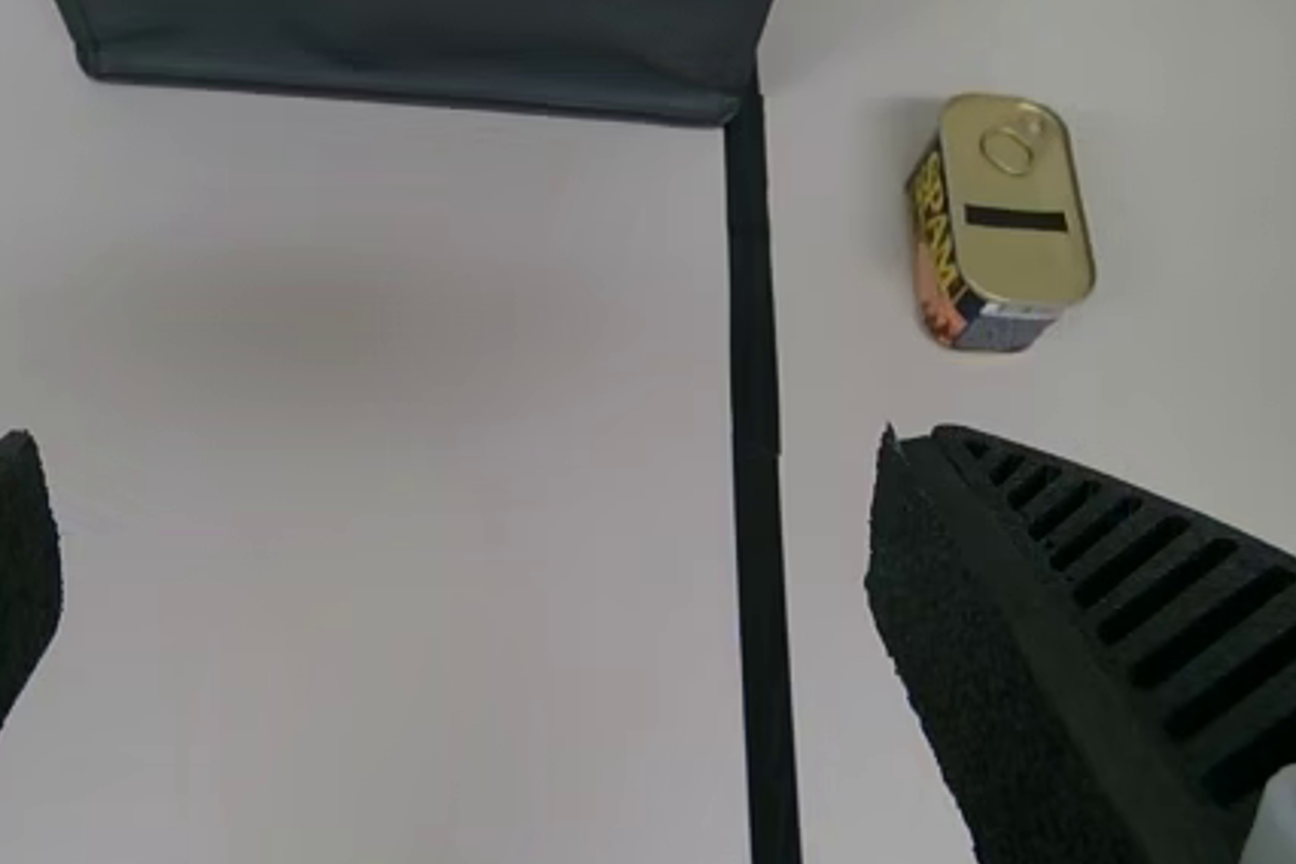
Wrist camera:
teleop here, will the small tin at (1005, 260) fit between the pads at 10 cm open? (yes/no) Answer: Yes.
